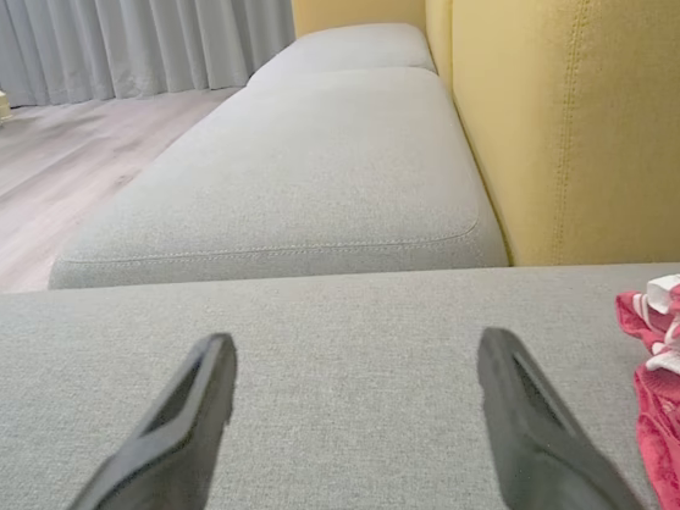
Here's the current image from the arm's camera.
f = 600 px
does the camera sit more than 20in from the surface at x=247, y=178 yes
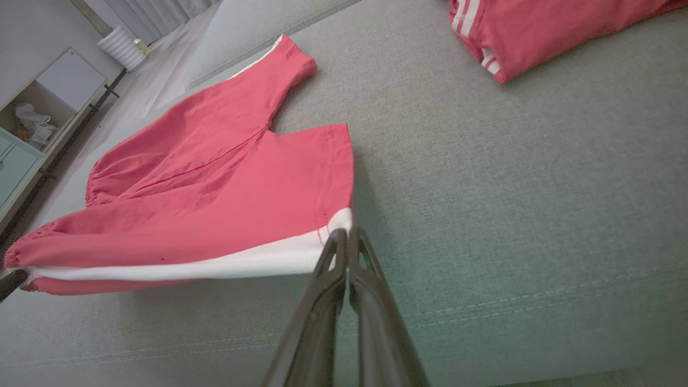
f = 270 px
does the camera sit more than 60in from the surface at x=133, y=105 yes
